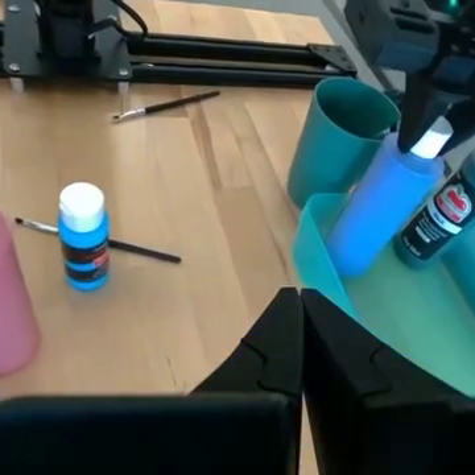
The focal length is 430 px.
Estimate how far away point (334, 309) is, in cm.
9.1
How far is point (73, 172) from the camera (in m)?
0.406
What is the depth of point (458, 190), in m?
0.376
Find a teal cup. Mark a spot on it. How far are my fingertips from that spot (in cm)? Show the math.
Where the fingertips would meet: pixel (303, 307), depth ~ 10.9 cm
Teal cup: pixel (352, 112), depth ~ 41.8 cm
Forward = object depth - fingertip depth = 41.8 - 10.9 = 30.9 cm
Right of the fingertips ~ 7.8 cm
Down from the fingertips ~ -13.7 cm
Straight-line distance = sqrt(forward**2 + right**2 + down**2) = sqrt(30.9**2 + 7.8**2 + (-13.7)**2) = 34.7 cm
